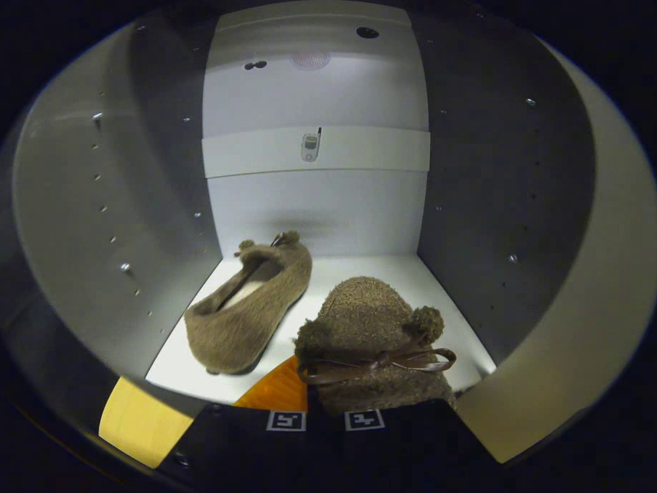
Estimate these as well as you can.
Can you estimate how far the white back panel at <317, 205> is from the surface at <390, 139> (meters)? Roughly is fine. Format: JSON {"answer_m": 0.15}
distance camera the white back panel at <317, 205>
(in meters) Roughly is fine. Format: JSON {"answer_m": 0.34}
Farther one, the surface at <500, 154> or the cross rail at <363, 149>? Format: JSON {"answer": "cross rail at <363, 149>"}
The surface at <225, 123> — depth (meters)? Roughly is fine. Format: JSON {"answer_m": 0.27}
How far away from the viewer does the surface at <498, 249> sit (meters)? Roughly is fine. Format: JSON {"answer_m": 0.17}
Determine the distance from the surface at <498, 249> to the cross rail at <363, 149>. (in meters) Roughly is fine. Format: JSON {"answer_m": 0.22}
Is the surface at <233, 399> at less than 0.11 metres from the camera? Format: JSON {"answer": false}
